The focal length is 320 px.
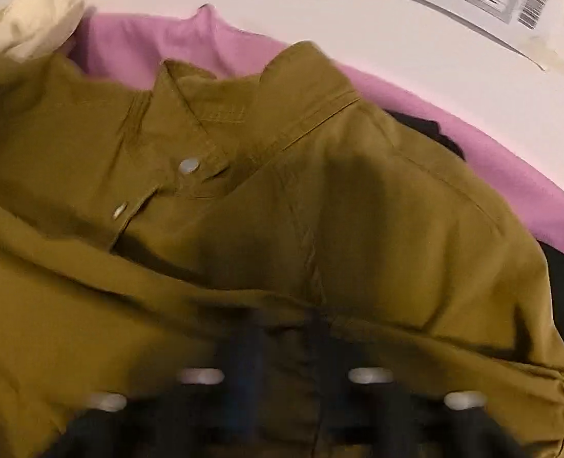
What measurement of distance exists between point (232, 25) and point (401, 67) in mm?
142

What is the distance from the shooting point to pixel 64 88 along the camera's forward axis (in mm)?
187

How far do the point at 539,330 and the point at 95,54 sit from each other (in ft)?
1.439

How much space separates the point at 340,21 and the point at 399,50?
5.0 centimetres

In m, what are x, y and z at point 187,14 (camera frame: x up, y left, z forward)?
(0.196, 0.086, 0.229)

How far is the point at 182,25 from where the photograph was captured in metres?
0.229

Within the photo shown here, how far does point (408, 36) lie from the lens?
0.624 ft

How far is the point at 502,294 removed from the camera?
115 mm

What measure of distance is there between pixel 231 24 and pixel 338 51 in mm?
95

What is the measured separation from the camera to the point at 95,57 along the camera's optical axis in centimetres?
26.6

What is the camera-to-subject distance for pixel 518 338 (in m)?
0.110

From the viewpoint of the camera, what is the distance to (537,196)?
190 mm

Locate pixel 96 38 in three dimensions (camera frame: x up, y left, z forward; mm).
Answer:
(213, 205, 257)

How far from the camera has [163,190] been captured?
166 millimetres

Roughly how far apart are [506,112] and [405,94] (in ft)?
0.293

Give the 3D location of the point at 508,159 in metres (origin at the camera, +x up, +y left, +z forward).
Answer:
(0.054, -0.172, 0.189)

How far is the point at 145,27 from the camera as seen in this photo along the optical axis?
0.239 m

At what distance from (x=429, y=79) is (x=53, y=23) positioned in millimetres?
358
